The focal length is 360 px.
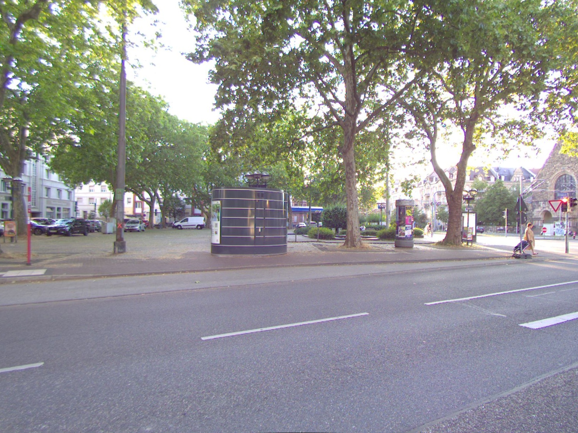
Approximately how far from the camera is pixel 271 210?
1511 centimetres

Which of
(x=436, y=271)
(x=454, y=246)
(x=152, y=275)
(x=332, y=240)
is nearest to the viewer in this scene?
(x=152, y=275)

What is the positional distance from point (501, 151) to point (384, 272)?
2180 centimetres

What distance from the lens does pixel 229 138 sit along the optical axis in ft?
70.7

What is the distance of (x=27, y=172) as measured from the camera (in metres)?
57.1

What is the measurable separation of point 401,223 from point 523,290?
13437mm

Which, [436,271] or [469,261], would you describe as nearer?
[436,271]

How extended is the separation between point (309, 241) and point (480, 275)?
11.8 metres

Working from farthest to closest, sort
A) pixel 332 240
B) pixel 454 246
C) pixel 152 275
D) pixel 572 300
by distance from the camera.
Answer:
pixel 332 240
pixel 454 246
pixel 152 275
pixel 572 300

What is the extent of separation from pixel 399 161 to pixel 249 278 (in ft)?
81.8

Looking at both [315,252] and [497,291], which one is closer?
[497,291]

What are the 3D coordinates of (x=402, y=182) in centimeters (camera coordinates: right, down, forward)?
(1014, -291, 3136)

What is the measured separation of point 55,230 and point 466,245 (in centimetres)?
3040

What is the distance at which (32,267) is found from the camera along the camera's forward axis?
10.6m

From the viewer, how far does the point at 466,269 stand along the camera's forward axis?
11723 mm

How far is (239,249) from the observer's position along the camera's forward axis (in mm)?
14516

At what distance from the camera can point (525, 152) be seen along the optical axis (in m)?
24.6

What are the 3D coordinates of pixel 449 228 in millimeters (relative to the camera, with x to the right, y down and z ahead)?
(10492, 780, 22880)

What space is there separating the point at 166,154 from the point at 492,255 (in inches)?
1567

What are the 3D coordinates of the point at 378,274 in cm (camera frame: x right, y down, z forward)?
(273, 170, 1072)

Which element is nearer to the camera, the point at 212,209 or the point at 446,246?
the point at 212,209

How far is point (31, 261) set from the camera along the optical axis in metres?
11.6

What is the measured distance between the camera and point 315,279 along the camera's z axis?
987 centimetres
